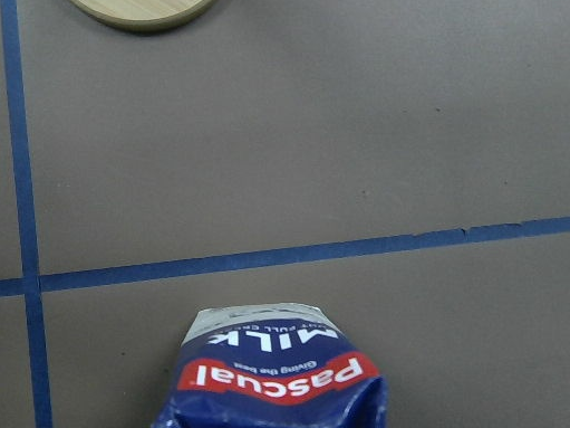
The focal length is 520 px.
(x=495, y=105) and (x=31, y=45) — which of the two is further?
(x=495, y=105)

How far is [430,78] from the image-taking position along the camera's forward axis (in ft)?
1.098

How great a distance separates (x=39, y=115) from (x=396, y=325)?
255 millimetres

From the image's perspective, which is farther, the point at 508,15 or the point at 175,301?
the point at 508,15

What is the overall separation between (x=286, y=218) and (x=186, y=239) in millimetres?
62

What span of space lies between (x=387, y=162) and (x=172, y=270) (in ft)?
0.493

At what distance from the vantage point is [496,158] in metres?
0.337

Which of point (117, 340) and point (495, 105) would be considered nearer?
point (117, 340)

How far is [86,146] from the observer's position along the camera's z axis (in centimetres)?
31.3

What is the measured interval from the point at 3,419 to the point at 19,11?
0.810ft

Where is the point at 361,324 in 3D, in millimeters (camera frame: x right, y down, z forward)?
(48, 68, 324)

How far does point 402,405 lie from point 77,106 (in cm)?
27.1

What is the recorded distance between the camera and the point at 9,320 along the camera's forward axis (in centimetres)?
30.5

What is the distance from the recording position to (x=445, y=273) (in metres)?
0.330

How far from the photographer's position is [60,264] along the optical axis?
1.013 feet

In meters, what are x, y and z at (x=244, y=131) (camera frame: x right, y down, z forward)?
(-0.025, -0.052, 0.323)

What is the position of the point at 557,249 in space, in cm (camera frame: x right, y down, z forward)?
(17.4, 2.3, 33.8)

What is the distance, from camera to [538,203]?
0.338 meters

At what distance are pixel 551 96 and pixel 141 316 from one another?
296 mm

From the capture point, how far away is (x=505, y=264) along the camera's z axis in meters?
0.334

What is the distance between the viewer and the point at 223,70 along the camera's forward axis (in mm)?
323
